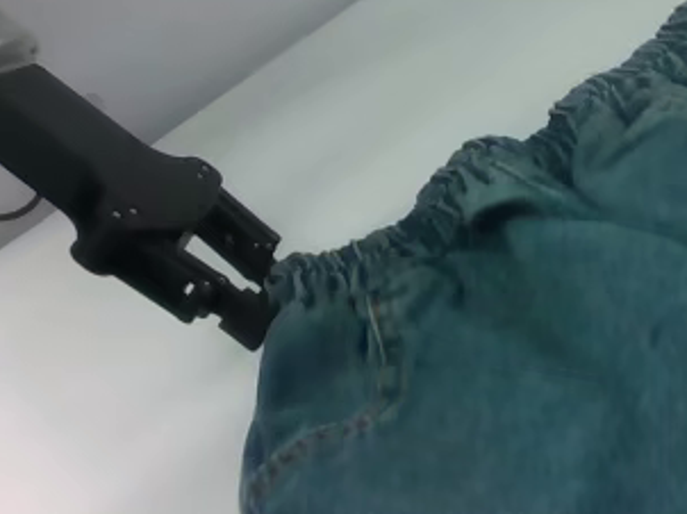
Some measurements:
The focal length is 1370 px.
Guess how far the waistband at pixel (406, 242) is from the lens. Measure in mm. No need to be exact. Answer in a sentence. If it isn't there, say 'n/a'.
Answer: I'd estimate 539 millimetres.
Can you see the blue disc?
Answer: No
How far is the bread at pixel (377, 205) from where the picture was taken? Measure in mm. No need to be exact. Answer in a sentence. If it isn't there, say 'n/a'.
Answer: n/a
